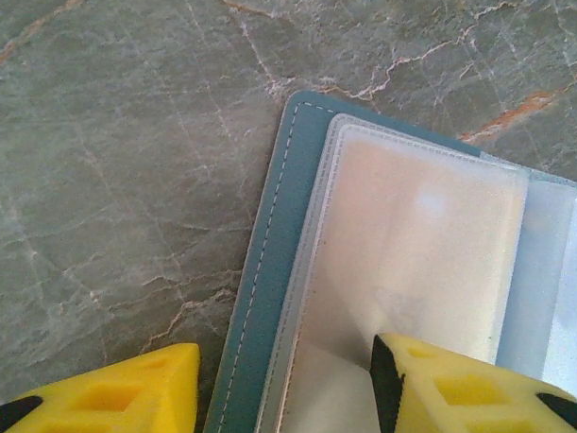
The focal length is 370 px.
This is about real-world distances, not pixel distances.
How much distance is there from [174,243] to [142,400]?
0.04 metres

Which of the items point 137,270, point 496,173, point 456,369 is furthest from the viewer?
point 496,173

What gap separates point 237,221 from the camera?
9.8cm

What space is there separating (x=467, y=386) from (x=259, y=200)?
0.06 meters

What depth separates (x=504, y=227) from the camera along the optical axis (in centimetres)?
11.2

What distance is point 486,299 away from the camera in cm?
11.0

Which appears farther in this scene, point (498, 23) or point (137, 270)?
point (498, 23)

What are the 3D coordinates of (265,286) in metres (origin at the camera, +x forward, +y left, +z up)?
(0.098, 0.006, -0.019)

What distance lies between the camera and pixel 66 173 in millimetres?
89

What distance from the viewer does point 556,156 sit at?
0.392 ft

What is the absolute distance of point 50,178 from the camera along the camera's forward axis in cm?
8.9

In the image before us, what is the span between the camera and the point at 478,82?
11.4 centimetres

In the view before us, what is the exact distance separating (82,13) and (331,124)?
0.07 m

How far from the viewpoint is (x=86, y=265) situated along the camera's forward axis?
0.09 metres

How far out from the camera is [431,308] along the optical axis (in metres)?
0.11

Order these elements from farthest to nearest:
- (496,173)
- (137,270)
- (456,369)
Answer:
(496,173), (137,270), (456,369)

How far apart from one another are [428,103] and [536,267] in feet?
0.20

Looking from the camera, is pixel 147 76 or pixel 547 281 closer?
pixel 147 76

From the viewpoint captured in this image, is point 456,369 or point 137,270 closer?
point 456,369

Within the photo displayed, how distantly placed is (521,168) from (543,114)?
0.02 metres

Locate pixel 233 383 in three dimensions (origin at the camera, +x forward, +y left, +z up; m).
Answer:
(0.096, 0.014, -0.043)

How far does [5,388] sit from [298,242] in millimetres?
79

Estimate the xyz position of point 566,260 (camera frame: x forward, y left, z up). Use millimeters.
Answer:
(117, -87, -14)
